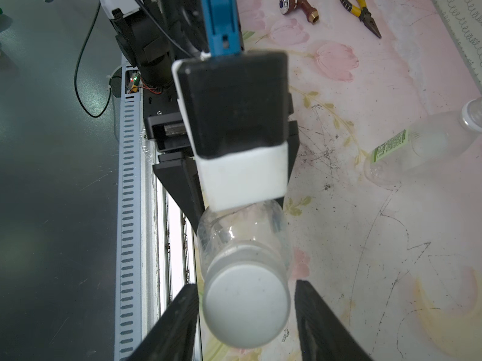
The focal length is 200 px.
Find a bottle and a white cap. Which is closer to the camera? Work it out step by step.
Bottle: at (440, 136), depth: about 27.1 cm
White cap: at (246, 296), depth: about 8.5 cm
Comparison: 8.5 < 27.1
Closer to the camera: white cap
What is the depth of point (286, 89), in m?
0.06
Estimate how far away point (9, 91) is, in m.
0.42
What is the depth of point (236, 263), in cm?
8.5
